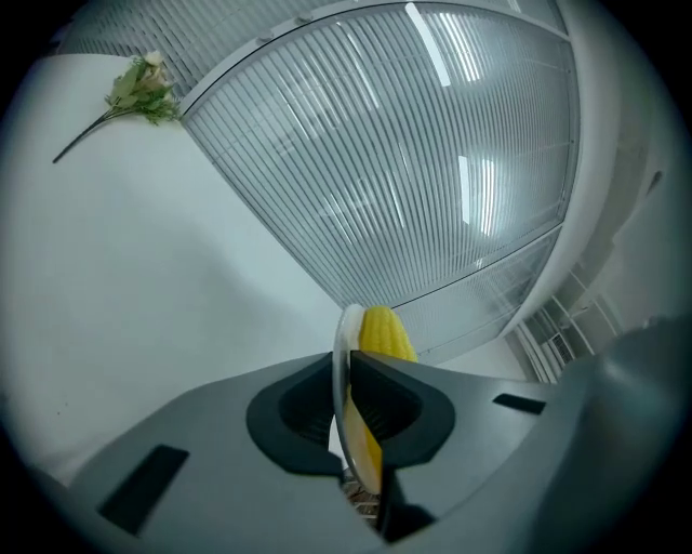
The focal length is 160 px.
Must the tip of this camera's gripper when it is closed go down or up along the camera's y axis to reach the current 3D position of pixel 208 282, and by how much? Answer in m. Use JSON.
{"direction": "up", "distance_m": 0.040}

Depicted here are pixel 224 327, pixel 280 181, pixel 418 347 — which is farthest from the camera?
pixel 418 347

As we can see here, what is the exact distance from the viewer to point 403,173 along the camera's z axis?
42.0cm

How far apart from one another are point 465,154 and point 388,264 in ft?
1.60

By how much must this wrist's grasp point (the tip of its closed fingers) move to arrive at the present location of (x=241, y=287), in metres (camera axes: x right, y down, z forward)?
(-0.225, -0.029, 0.193)

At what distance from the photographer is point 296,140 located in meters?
0.33

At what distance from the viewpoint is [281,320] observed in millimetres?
380

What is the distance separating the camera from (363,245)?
0.58 metres

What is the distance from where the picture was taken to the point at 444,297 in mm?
895

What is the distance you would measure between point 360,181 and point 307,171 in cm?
15.0

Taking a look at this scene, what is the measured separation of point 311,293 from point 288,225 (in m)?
0.25

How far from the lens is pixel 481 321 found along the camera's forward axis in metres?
1.37

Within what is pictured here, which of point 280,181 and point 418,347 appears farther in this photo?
point 418,347

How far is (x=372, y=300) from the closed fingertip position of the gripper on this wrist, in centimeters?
71.7

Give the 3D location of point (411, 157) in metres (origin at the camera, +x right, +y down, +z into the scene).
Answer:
(0.184, -0.338, 0.390)

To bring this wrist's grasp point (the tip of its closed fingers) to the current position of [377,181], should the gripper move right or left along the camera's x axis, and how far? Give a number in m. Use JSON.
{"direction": "right", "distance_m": 0.081}

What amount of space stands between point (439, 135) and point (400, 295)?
2.284 feet

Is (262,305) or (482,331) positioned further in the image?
(482,331)

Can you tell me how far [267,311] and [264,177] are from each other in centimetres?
35.2

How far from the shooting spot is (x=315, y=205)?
0.46 m

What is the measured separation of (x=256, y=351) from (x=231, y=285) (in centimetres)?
13.6

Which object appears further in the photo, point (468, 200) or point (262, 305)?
point (468, 200)

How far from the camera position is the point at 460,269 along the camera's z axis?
753 millimetres

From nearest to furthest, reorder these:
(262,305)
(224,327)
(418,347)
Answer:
(224,327) < (262,305) < (418,347)

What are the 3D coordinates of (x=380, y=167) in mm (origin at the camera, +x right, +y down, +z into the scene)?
(92, -303, 403)

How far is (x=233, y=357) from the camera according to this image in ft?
0.72

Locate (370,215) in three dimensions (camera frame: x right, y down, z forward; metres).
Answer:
(0.075, -0.193, 0.508)
